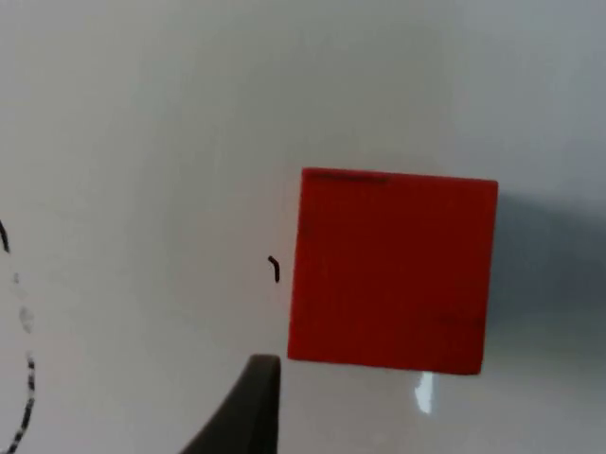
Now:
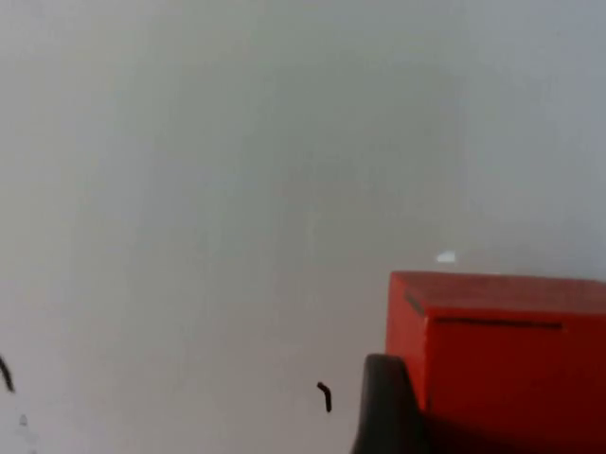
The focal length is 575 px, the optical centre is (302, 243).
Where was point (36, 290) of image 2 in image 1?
[33, 165]
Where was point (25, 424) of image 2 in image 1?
[17, 281]
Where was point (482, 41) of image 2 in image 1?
out of view
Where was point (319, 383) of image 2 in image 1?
[270, 257]
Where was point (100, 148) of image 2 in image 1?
[90, 42]
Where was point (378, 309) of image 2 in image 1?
hidden
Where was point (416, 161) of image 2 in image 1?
[361, 66]
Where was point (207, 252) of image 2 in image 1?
[179, 138]
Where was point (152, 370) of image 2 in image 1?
[130, 238]
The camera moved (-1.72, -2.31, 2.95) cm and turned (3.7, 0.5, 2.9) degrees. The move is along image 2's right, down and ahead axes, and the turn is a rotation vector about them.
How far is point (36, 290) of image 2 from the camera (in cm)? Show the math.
Match in image 1: (33, 165)
Lens distortion: small
With the camera's turn undone = (33, 165) rotated by (-3.7, -0.5, -2.9) degrees = (26, 216)
Disparity in y = 216 - 290 = -74 px
Pixels from centre = 216 - 243 = -27 px
Depth = (focal length * move down - pixels from centre * move ahead) / disparity = (575 * (-2.31) - (-27) * 2.95) / (-74) = (-1328.25 - (-79.65)) / (-74) = -1248.6 / (-74) = 16.9 cm
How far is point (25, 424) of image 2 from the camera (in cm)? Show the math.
Match in image 1: (17, 281)
Lens distortion: small
With the camera's turn undone = (17, 281) rotated by (-3.7, -0.5, -2.9) degrees = (12, 333)
Disparity in y = 333 - 424 = -91 px
Pixels from centre = 333 - 243 = 90 px
Depth = (focal length * move down - pixels from centre * move ahead) / disparity = (575 * (-2.31) - 90 * 2.95) / (-91) = (-1328.25 - 265.5) / (-91) = -1593.75 / (-91) = 17.5 cm
